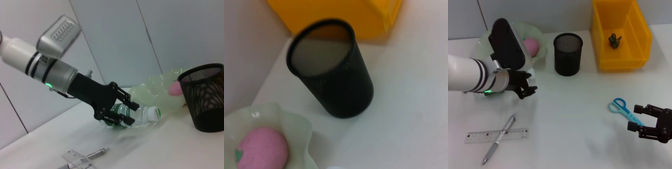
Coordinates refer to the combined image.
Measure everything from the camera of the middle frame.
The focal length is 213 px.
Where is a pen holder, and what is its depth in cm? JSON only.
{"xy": [332, 77], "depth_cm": 21.7}
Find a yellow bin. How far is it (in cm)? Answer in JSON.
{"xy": [339, 14], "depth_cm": 31.5}
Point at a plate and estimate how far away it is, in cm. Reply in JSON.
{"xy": [294, 123], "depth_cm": 25.8}
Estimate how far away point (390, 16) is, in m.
0.295
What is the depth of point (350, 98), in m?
0.256
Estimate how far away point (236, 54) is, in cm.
33.8
